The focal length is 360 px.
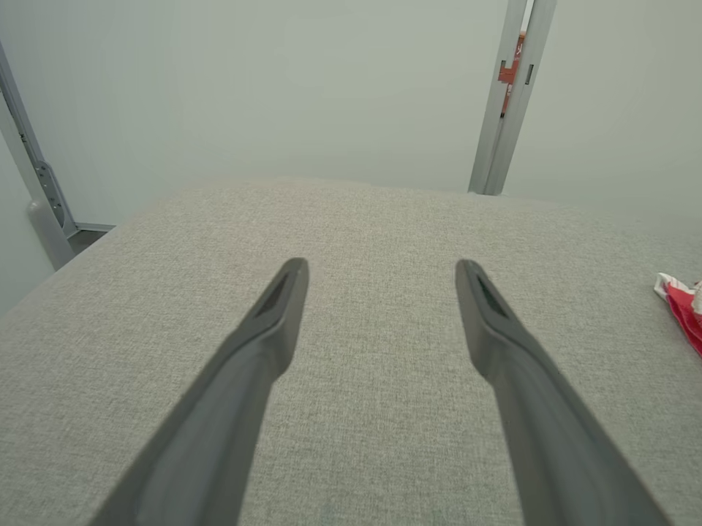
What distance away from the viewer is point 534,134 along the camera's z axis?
0.68 m

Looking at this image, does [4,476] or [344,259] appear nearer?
[4,476]

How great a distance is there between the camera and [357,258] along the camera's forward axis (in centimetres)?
30.9

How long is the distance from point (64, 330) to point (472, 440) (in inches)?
10.58

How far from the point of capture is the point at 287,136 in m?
0.73

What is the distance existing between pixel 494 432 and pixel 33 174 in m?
0.83

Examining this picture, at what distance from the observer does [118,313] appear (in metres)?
0.26

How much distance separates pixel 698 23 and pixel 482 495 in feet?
2.73

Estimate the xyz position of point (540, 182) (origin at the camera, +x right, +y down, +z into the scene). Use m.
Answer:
(0.405, -0.173, 0.731)

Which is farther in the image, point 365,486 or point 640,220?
point 640,220

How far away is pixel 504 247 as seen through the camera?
12.90 inches

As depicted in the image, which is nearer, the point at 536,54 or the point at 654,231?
the point at 654,231

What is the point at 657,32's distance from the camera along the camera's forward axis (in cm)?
55.0

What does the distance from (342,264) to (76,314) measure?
196 mm

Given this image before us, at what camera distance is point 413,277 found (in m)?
0.29

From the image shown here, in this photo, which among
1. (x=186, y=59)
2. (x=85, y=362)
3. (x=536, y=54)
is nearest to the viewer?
(x=85, y=362)

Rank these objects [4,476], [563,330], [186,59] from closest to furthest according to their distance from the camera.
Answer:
[4,476] → [563,330] → [186,59]

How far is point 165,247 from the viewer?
1.082 feet

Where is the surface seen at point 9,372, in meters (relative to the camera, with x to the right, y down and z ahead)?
(-0.206, 0.066, 0.218)

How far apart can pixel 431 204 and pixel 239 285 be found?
24.0cm

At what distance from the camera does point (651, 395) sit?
0.20 metres

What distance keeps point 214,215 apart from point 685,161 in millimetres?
887

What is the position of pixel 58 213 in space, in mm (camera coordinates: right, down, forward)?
(-706, -120, 873)
